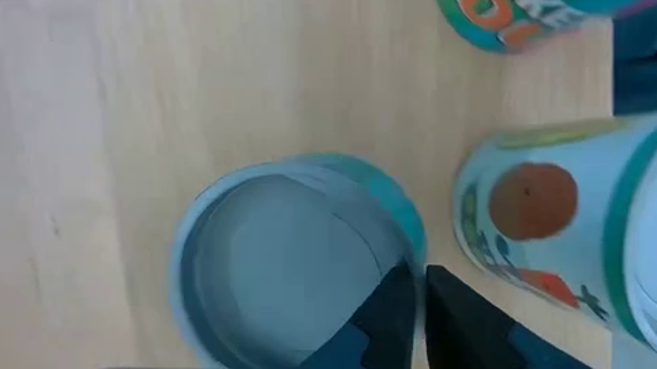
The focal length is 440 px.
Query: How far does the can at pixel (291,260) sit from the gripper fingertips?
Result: Around 35 mm.
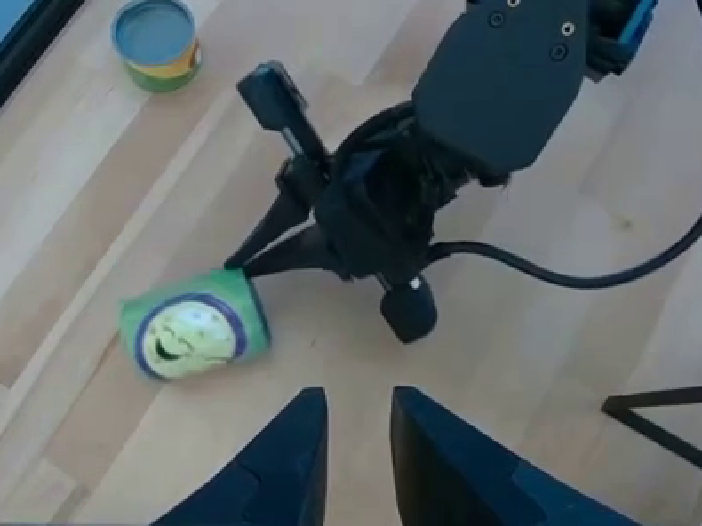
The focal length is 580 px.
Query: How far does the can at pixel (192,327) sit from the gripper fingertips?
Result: Around 261 mm.
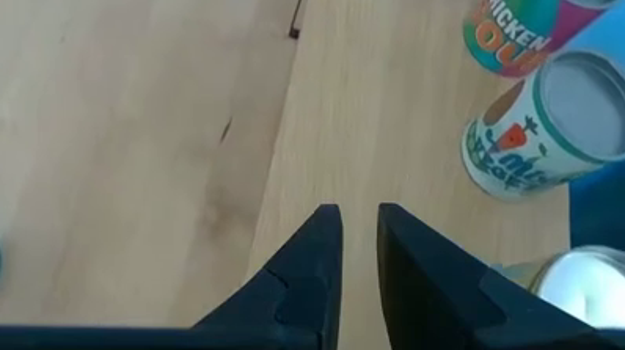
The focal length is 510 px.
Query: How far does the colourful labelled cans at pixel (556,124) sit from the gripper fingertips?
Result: Around 183 mm.
